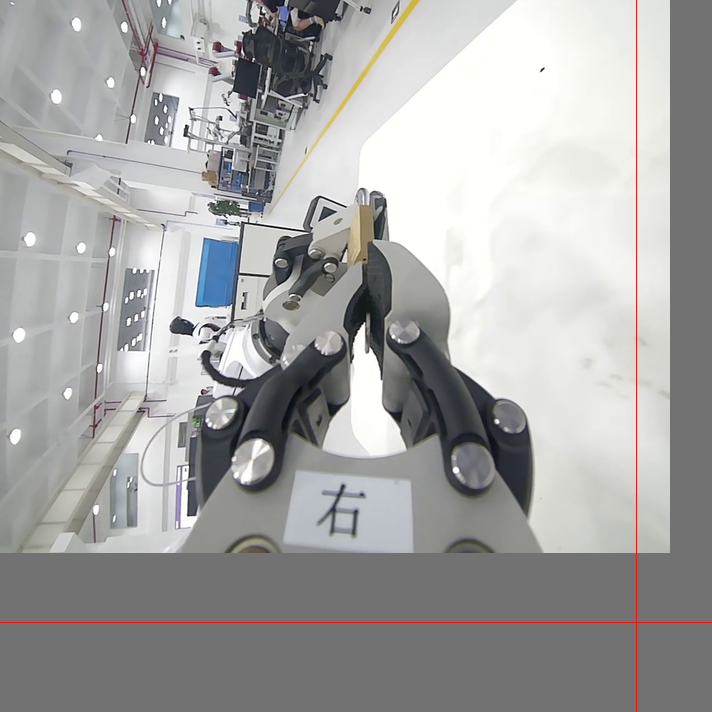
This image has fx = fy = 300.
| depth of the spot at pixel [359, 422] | 0.58 m |
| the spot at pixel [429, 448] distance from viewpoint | 0.07 m |
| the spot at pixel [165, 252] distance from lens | 5.89 m |
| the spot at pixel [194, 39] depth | 5.26 m |
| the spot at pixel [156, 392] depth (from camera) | 6.09 m |
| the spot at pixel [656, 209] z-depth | 0.16 m |
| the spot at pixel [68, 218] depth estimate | 4.42 m |
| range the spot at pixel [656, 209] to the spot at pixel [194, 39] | 7.34 m |
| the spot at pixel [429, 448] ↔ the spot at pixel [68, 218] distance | 6.00 m |
